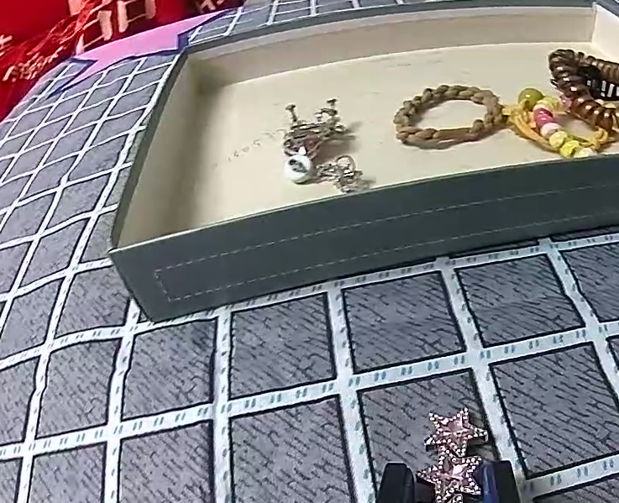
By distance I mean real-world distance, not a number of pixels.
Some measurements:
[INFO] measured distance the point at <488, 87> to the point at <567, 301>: 16.7 cm
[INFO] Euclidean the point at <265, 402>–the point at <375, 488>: 4.3 cm
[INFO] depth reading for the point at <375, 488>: 12.4 cm
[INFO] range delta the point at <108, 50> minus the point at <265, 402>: 37.2 cm
